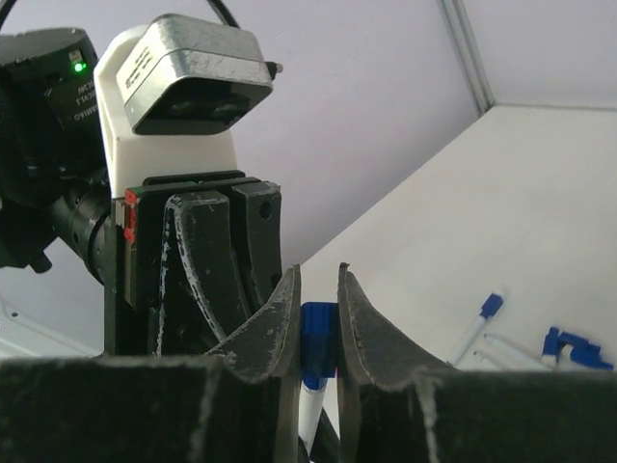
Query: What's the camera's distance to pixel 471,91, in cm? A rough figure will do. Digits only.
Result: 90
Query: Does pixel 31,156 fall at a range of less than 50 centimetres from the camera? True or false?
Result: True.
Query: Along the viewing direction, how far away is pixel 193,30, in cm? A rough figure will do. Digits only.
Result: 15
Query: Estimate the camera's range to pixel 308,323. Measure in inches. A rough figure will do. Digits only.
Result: 5
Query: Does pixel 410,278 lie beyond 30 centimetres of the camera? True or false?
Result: True.
